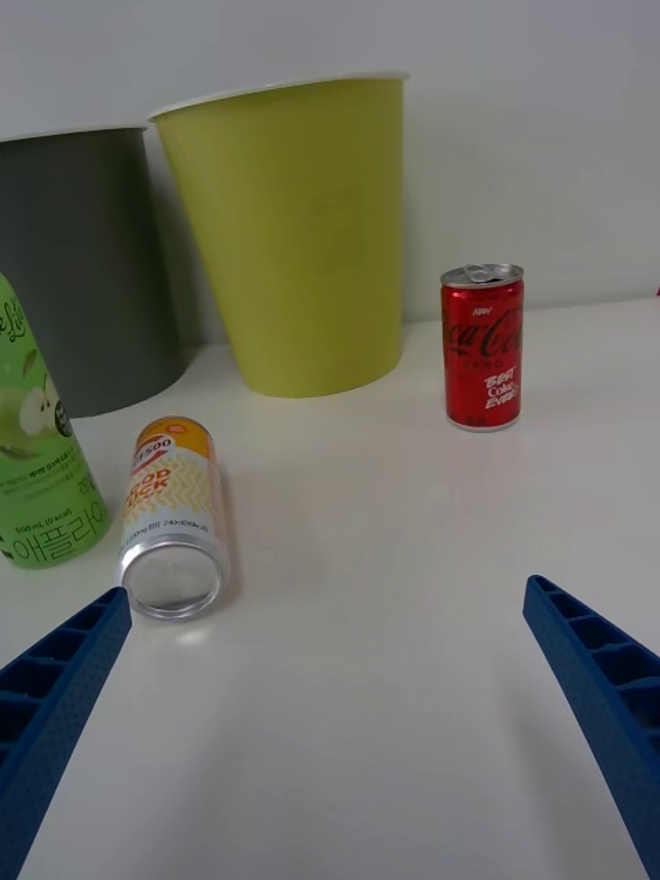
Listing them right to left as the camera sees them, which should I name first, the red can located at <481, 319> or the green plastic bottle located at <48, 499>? the red can
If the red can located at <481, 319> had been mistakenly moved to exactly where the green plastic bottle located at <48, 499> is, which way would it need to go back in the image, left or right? right
